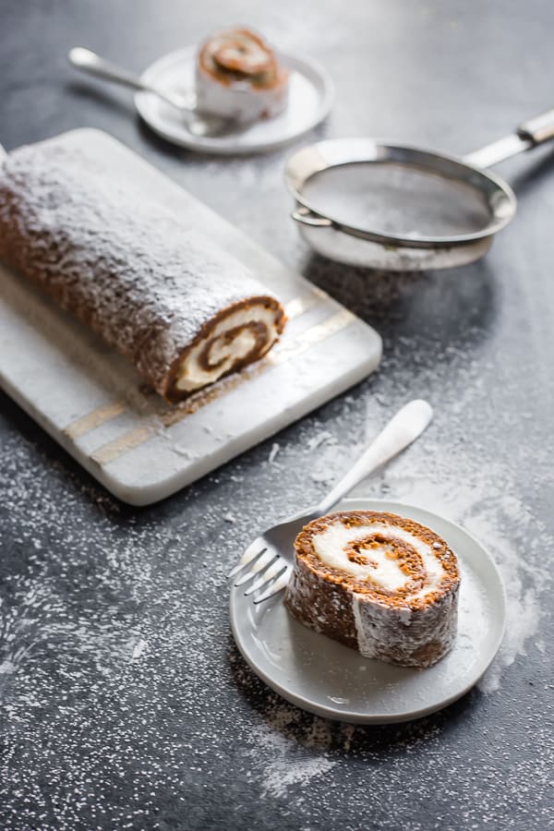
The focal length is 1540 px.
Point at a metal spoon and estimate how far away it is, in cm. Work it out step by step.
Position in the image: (167, 96)
Opposite edges: (69, 50), (239, 131)
Span in pixels = √((239 - 69)² + (131 - 50)²) = 188 px
Physical span ≈ 15.9 cm
Depth = focal length · physical span / span in pixels = 1540 · 15.9 / 188 = 130.2 cm
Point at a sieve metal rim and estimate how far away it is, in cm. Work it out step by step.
Position in the image: (395, 154)
Opposite edges: (284, 169), (515, 206)
Span in pixels = √((515 - 284)² + (206 - 169)²) = 234 px
Physical span ≈ 17.7 cm
Depth = focal length · physical span / span in pixels = 1540 · 17.7 / 234 = 116.5 cm
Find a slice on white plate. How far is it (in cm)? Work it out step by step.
Position in the image: (370, 679)
Opposite edges: (258, 675), (505, 608)
Span in pixels = √((505 - 258)² + (675 - 608)²) = 256 px
Physical span ≈ 14.2 cm
Depth = focal length · physical span / span in pixels = 1540 · 14.2 / 256 = 85.4 cm
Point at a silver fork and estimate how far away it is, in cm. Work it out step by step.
Position in the image: (283, 535)
Opposite edges: (236, 585), (427, 403)
Span in pixels = √((427 - 236)² + (585 - 403)²) = 264 px
Physical span ≈ 15.6 cm
Depth = focal length · physical span / span in pixels = 1540 · 15.6 / 264 = 91.0 cm
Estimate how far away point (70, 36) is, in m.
1.431
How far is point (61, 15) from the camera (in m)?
1.465
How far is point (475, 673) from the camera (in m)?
0.845
